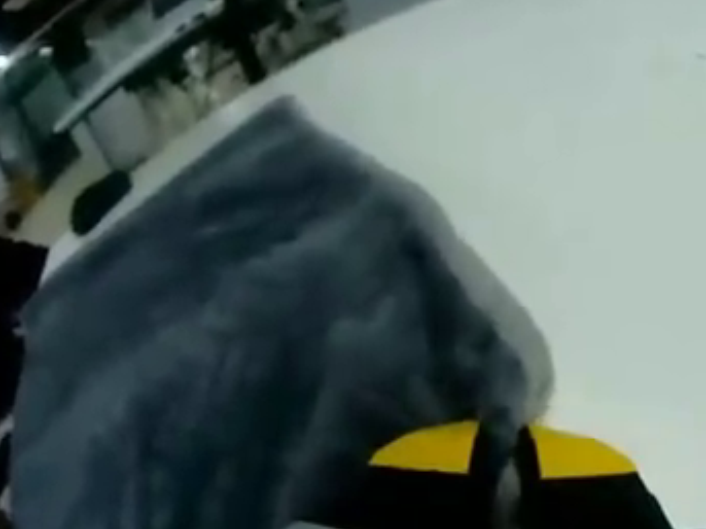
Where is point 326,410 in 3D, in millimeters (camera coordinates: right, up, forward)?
(-10, -45, 131)

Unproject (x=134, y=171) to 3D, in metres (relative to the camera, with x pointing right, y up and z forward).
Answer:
(-0.299, 0.110, 0.521)

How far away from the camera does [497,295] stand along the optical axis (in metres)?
0.152

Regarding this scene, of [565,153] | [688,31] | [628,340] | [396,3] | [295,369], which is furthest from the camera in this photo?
[396,3]

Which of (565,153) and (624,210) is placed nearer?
(624,210)

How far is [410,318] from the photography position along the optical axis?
143 mm

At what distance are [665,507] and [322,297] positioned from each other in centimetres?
13.3

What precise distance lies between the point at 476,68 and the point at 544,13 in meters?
0.162

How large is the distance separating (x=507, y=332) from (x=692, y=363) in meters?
0.064

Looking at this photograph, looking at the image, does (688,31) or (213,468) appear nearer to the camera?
(213,468)

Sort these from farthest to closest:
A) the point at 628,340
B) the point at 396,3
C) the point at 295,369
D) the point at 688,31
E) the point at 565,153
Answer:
the point at 396,3
the point at 688,31
the point at 565,153
the point at 295,369
the point at 628,340

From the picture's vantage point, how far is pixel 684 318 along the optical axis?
0.111m

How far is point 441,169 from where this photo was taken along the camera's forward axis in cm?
22.7

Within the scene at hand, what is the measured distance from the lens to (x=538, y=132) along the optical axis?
21.7 cm

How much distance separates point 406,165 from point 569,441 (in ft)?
0.617

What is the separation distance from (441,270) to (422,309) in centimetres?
1.7

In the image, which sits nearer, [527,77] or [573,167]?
[573,167]

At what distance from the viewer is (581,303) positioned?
0.444 ft

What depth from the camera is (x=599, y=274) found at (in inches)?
5.48

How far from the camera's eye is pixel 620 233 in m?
0.147

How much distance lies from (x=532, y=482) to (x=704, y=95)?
0.810 ft

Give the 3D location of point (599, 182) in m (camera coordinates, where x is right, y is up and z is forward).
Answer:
(0.110, 0.037, 0.171)

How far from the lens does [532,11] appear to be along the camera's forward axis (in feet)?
1.292
